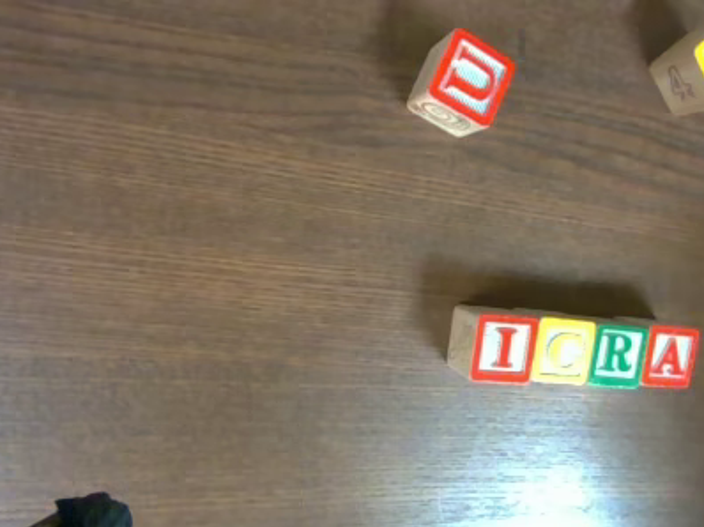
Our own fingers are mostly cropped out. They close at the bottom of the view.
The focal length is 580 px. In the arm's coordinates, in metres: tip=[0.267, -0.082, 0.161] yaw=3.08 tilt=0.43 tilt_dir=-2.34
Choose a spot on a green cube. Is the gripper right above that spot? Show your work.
Green cube: pixel (621, 338)
Going straight down, the gripper lands at: (301, 341)
Offset right in the image ≈ 0.147 m
Offset up in the image ≈ 0.001 m
Image right, in the arm's axes = (cos(yaw), sin(yaw)) = (cos(3.08), sin(3.08)) = (-0.998, 0.062)
Image up, in the arm's axes = (-sin(yaw), cos(yaw)) = (-0.062, -0.998)
Move = offset right × image right + offset up × image up = 0.147 × (-0.998, 0.062) + 0.001 × (-0.062, -0.998) = (-0.147, 0.008) m
New position = tip + move = (0.267, -0.082) + (-0.147, 0.008) = (0.120, -0.074) m
Length of the move = √((-0.147)² + 0.008²) = 0.147 m
Lined up (within 0.02 m)? 0.147 ≥ 0.02, so no
